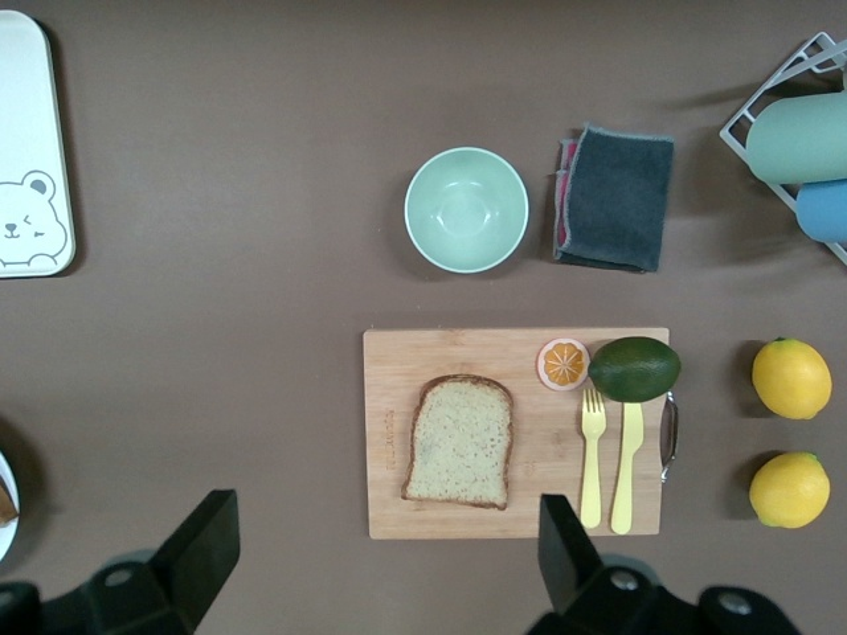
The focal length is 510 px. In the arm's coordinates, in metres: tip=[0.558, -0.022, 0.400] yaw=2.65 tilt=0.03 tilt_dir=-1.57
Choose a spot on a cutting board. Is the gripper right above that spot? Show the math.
Cutting board: at (401, 357)
Spot straight below the gripper: (418, 342)
Offset right in the picture: about -0.019 m
Offset up in the picture: about -0.016 m
Picture right, in the arm's axes = (cos(yaw), sin(yaw)) = (cos(2.65), sin(2.65)) = (-0.882, 0.472)
Picture up, in the arm's axes = (-sin(yaw), cos(yaw)) = (-0.472, -0.882)
Move = offset right * picture right + offset up * picture up = -0.019 * (-0.882, 0.472) + (-0.016) * (-0.472, -0.882) = (0.024, 0.005) m
Goal = tip + move = (0.558, -0.022) + (0.024, 0.005) = (0.582, -0.017) m
Distance to move = sqrt(0.024^2 + 0.005^2) = 0.025 m
Lined up (within 0.02 m)? 0.025 >= 0.02, so no
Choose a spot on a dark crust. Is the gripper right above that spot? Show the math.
Dark crust: at (437, 382)
Spot straight below the gripper: (418, 342)
Offset right in the picture: about 0.020 m
Offset up in the picture: about -0.041 m
Picture right, in the arm's axes = (cos(yaw), sin(yaw)) = (cos(2.65), sin(2.65)) = (-0.882, 0.472)
Picture up, in the arm's axes = (-sin(yaw), cos(yaw)) = (-0.472, -0.882)
Move = offset right * picture right + offset up * picture up = 0.020 * (-0.882, 0.472) + (-0.041) * (-0.472, -0.882) = (0.002, 0.046) m
Goal = tip + move = (0.558, -0.022) + (0.002, 0.046) = (0.560, 0.024) m
Distance to move = sqrt(0.002^2 + 0.046^2) = 0.046 m
Lined up (within 0.02 m)? 0.046 >= 0.02, so no
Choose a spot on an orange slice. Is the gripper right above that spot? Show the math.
Orange slice: at (563, 357)
Spot straight below the gripper: (418, 342)
Offset right in the picture: about 0.154 m
Offset up in the picture: about -0.017 m
Picture right, in the arm's axes = (cos(yaw), sin(yaw)) = (cos(2.65), sin(2.65)) = (-0.882, 0.472)
Picture up, in the arm's axes = (-sin(yaw), cos(yaw)) = (-0.472, -0.882)
Move = offset right * picture right + offset up * picture up = 0.154 * (-0.882, 0.472) + (-0.017) * (-0.472, -0.882) = (-0.128, 0.088) m
Goal = tip + move = (0.558, -0.022) + (-0.128, 0.088) = (0.430, 0.066) m
Distance to move = sqrt((-0.128)^2 + 0.088^2) = 0.155 m
Lined up (within 0.02 m)? 0.155 >= 0.02, so no
